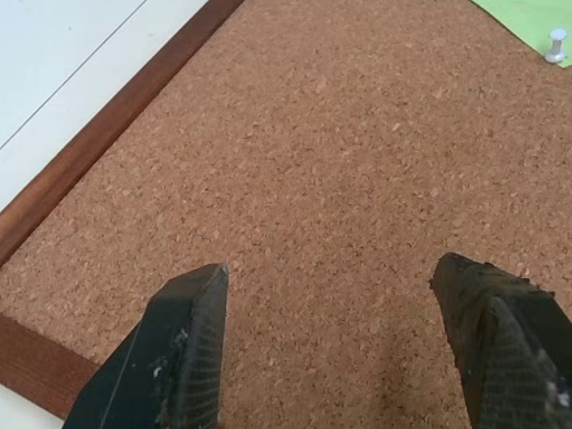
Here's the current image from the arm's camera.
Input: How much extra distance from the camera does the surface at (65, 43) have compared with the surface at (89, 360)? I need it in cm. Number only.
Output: 14.4
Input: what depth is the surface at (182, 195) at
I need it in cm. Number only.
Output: 19.6
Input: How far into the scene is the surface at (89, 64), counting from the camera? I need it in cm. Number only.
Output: 28.4
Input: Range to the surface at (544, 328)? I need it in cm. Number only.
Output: 6.9
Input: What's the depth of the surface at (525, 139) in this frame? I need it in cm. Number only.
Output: 18.7
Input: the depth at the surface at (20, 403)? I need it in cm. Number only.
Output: 16.0
